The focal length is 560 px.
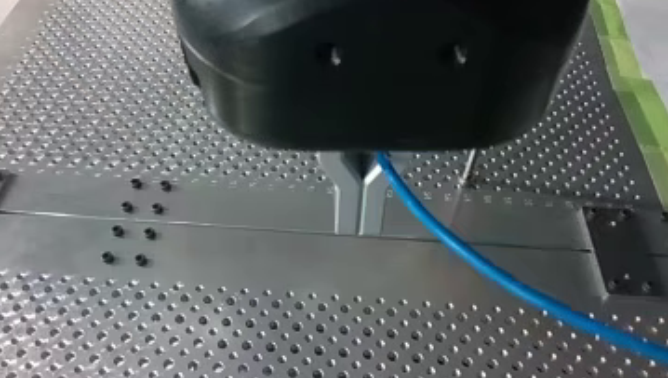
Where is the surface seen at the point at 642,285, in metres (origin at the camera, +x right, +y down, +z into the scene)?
(0.273, 0.086, 0.511)

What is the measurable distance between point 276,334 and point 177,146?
24.9 centimetres

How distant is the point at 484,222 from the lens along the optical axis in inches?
21.93

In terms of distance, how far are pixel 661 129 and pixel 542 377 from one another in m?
0.357

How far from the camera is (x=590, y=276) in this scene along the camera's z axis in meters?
0.521

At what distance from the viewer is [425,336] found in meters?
0.474

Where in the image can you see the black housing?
(382,38)

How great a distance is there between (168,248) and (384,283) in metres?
0.202

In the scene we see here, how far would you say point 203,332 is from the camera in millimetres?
469

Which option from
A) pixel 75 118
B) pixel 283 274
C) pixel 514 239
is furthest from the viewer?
pixel 75 118

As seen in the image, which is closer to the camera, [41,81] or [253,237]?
[253,237]

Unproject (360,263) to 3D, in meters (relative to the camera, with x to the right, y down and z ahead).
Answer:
(0.024, 0.069, 0.520)

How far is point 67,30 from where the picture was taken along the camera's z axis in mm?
739

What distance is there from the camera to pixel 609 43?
0.758m

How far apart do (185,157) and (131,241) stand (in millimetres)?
115

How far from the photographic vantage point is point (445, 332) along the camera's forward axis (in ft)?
1.567

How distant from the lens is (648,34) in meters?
0.780

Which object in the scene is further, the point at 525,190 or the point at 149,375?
the point at 525,190
